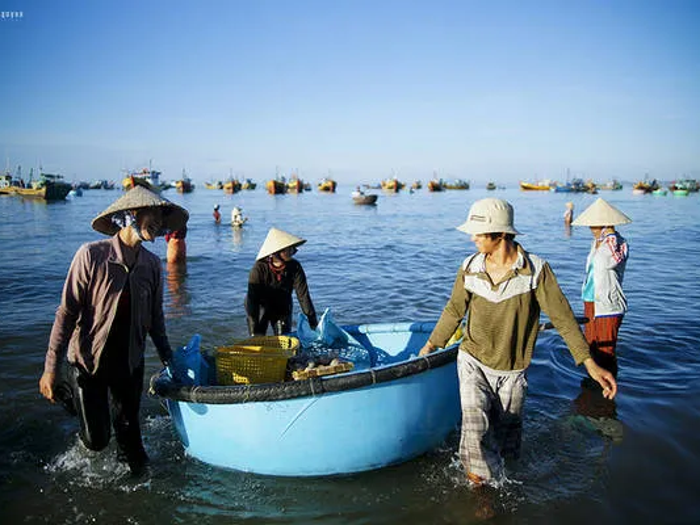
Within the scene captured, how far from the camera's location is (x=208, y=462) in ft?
13.1

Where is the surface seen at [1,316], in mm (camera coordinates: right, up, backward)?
(-6580, -1032, -8998)

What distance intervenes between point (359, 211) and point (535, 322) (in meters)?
41.7

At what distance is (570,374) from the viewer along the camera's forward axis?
6034 millimetres

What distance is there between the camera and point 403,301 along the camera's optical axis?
1066 cm

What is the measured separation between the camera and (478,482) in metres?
3.47

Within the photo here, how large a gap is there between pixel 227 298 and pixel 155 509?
7.56 meters

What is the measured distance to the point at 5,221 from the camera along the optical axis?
106ft

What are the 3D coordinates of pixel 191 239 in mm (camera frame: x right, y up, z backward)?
(-7798, 1126, -23469)

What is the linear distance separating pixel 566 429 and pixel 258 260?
3.53 metres

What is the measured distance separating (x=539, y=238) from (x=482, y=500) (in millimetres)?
22319

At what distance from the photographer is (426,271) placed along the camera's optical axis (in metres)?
14.7

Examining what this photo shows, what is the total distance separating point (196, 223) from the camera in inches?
1270

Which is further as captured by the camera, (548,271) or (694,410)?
(694,410)

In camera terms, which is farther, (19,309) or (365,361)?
(19,309)

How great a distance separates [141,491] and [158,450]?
59 cm

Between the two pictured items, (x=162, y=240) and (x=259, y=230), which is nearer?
(x=162, y=240)

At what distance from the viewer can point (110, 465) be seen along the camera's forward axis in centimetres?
410

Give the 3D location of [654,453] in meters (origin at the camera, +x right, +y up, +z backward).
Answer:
(2.70, -1.69, -4.28)

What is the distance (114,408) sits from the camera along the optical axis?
11.4ft

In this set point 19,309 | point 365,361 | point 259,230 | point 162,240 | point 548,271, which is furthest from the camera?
point 259,230

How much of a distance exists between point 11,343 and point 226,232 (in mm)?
18887

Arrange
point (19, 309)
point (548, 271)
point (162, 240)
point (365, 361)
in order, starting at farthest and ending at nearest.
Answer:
point (162, 240) → point (19, 309) → point (365, 361) → point (548, 271)
